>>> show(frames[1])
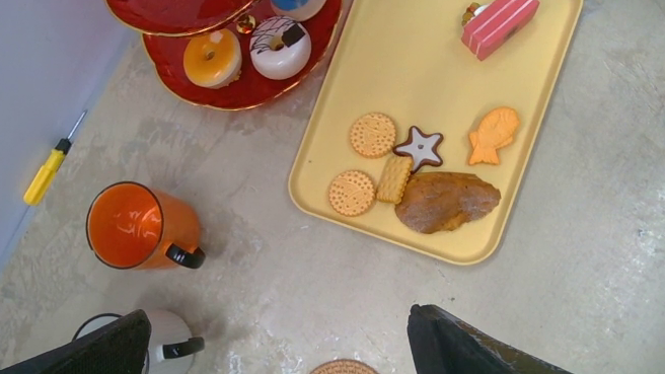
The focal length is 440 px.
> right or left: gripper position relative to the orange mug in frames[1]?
Right.
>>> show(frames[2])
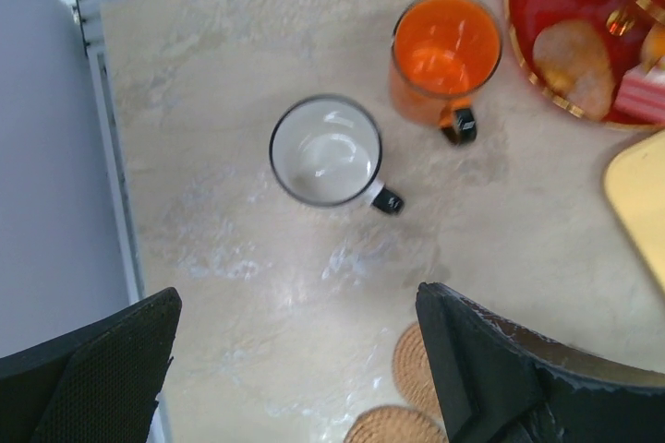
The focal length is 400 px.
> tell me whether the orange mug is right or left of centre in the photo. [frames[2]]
Right.
